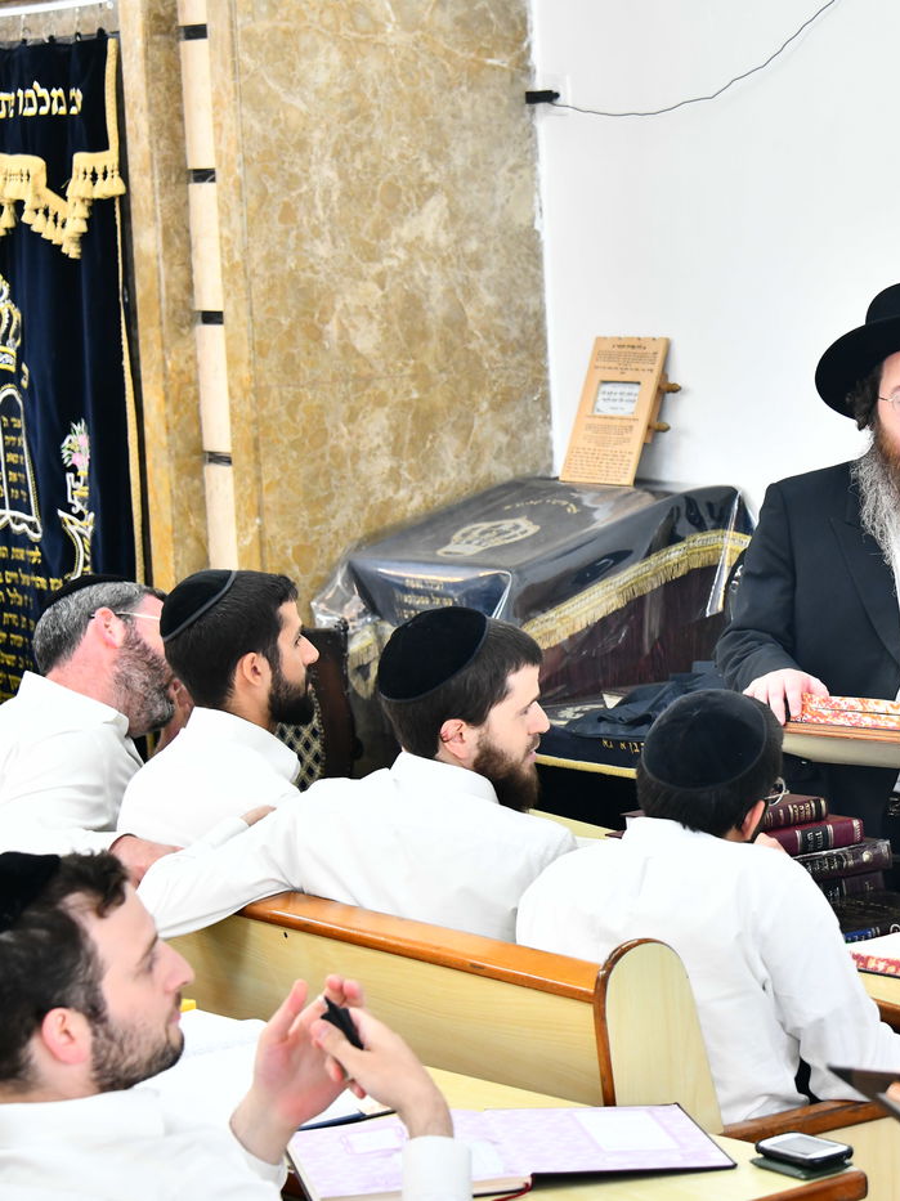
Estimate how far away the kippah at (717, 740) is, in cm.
430.0
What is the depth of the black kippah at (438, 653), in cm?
465.0
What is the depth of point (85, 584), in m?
5.220
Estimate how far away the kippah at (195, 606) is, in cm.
505.0
